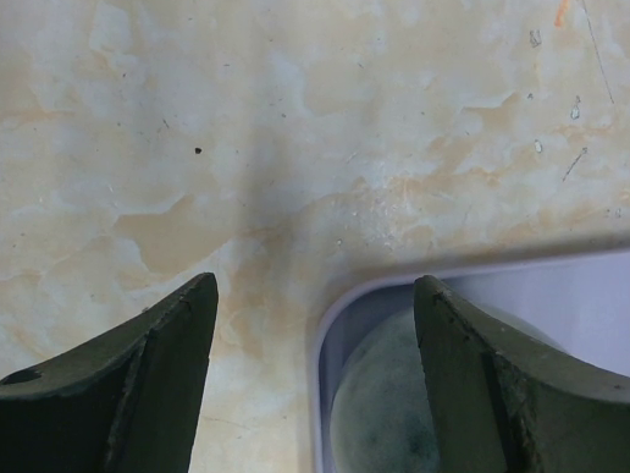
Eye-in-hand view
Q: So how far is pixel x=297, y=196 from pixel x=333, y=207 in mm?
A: Looks like 16 mm.
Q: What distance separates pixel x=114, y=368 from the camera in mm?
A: Roughly 79 mm from the viewpoint.
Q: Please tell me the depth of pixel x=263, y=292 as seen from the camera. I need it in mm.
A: Roughly 200 mm from the viewpoint.
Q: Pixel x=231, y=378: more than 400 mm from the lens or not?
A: No
